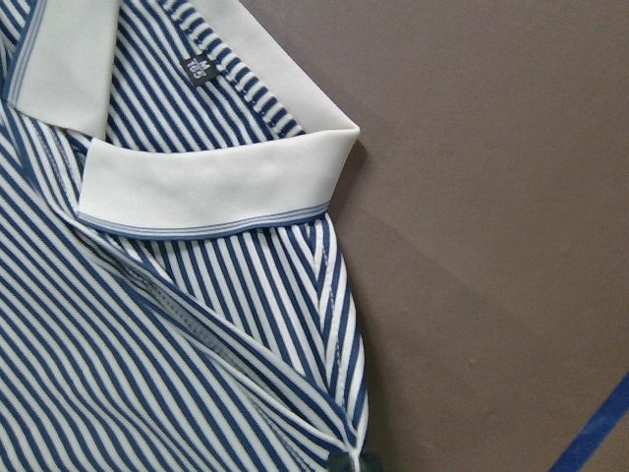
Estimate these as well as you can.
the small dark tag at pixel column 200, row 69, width 1.3 centimeters
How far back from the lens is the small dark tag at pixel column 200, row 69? 22.5 centimeters
